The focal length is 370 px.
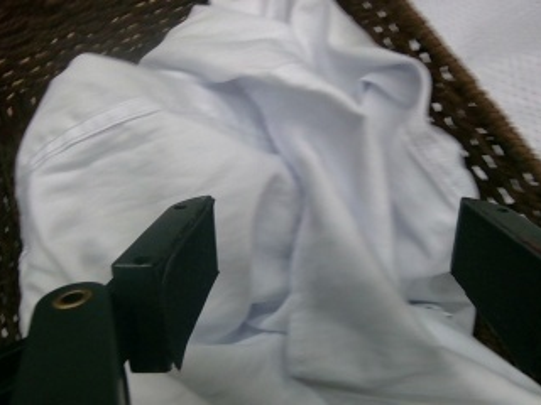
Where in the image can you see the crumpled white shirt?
(296, 169)

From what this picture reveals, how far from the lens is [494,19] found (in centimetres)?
30.2

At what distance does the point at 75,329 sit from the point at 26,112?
0.305 m

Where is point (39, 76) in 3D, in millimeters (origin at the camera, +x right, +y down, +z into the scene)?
(-182, -100, 304)

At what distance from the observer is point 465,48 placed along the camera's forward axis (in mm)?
294

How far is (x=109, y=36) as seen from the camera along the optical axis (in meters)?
0.292

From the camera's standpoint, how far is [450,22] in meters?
0.305

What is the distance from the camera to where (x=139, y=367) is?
0.069 metres

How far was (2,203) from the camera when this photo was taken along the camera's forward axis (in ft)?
0.902

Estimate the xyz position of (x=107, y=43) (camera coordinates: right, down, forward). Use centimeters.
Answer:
(-12.6, -12.5, 29.6)

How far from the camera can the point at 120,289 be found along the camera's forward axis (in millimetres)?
68

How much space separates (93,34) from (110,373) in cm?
30.5

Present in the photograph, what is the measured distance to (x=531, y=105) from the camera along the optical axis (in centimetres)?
26.8
